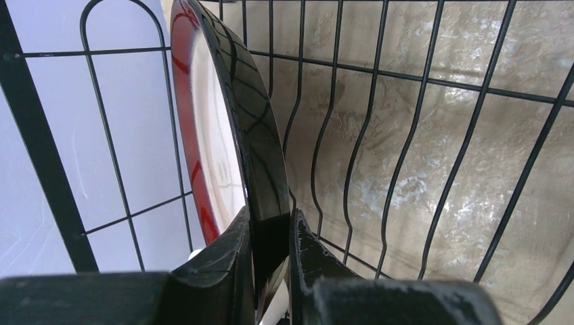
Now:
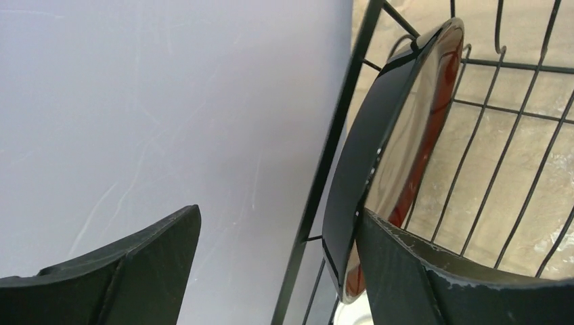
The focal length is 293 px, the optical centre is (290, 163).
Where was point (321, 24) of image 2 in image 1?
out of view
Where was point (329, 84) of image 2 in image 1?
[150, 41]
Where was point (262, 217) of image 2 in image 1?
[100, 200]
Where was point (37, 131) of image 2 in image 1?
out of view
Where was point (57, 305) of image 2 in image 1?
on the gripper
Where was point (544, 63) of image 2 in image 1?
out of view
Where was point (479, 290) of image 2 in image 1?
on the gripper
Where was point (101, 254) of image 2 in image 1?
on the gripper
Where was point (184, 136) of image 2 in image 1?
out of view
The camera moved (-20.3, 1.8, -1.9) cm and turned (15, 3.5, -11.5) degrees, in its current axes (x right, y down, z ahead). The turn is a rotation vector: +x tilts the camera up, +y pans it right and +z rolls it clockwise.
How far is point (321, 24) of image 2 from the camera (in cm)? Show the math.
Match in image 1: out of view, so can't triangulate
Depth ≈ 34.5 cm
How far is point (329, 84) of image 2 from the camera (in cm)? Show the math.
Match in image 1: (150, 41)
Lens distortion: small
Corrected for the turn = (150, 41) rotated by (-15, -3.5, 11.5) degrees = (158, 96)
Disparity in x = 158 − 329 = -171 px
Pixels from centre = 158 − 290 = -132 px
Depth = (focal length × move right − pixels from centre × move ahead) ÷ disparity = (293 × (-20.3) − (-132) × (-1.9)) ÷ (-171) = (-5947.9 − 250.8) ÷ (-171) = -6198.7 ÷ (-171) = 36.2 cm
